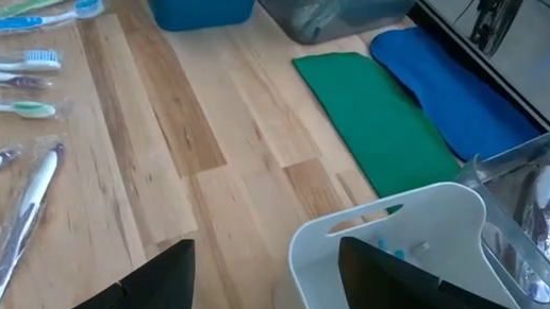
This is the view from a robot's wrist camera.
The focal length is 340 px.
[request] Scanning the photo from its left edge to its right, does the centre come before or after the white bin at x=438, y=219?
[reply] Before.
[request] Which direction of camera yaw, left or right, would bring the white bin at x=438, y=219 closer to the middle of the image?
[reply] Right.
